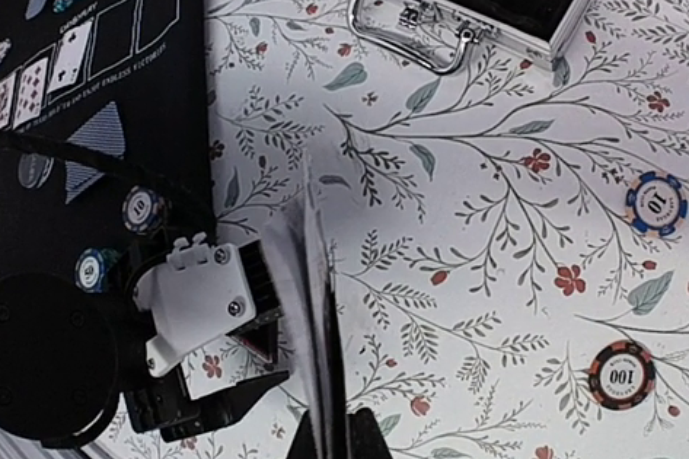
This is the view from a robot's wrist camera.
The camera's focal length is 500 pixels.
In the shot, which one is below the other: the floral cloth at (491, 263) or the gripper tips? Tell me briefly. In the shot, the gripper tips are below the floral cloth at (491, 263).
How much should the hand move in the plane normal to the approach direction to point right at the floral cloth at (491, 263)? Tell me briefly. Move 94 millimetres to the right and 81 millimetres down.
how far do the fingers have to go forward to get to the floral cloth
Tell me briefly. Around 171 millimetres to go.
